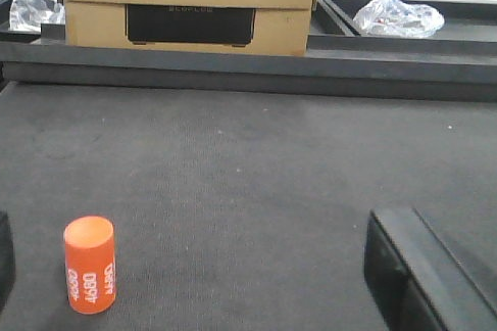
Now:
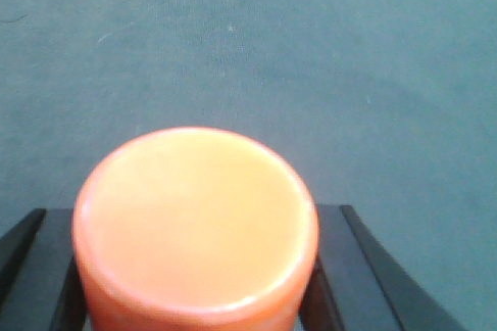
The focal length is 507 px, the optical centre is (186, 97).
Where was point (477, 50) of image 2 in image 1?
[444, 196]
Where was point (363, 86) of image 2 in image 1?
[349, 215]
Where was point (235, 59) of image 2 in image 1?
[242, 191]
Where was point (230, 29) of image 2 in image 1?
[238, 171]
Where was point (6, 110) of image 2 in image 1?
[52, 218]
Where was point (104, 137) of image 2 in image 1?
[131, 240]
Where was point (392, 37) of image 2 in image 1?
[372, 183]
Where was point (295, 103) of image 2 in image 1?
[292, 224]
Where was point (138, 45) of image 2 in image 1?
[162, 178]
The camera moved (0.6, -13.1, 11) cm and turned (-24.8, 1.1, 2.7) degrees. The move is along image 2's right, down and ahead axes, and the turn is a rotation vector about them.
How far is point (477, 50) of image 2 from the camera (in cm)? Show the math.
In image 1: (444, 196)
Lens distortion: small
Corrected for the turn = (444, 196) rotated by (24.8, -1.1, -2.7) degrees = (435, -39)
Parallax in y = -39 − 50 = -89 px
Pixels from centre = -39 − 97 = -136 px
Depth = (focal length × move down − pixels from centre × move ahead) ÷ parallax = (507 × (-13.1) − (-136) × 11) ÷ (-89) = (-6641.7 − (-1496)) ÷ (-89) = -5145.7 ÷ (-89) = 57.8 cm
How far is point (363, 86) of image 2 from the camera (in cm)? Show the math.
In image 1: (349, 215)
Lens distortion: small
Corrected for the turn = (349, 215) rotated by (24.8, -1.1, -2.7) degrees = (338, -16)
Parallax in y = -16 − 86 = -102 px
Pixels from centre = -16 − 97 = -113 px
Depth = (focal length × move down − pixels from centre × move ahead) ÷ parallax = (507 × (-13.1) − (-113) × 11) ÷ (-102) = (-6641.7 − (-1243)) ÷ (-102) = -5398.7 ÷ (-102) = 52.9 cm
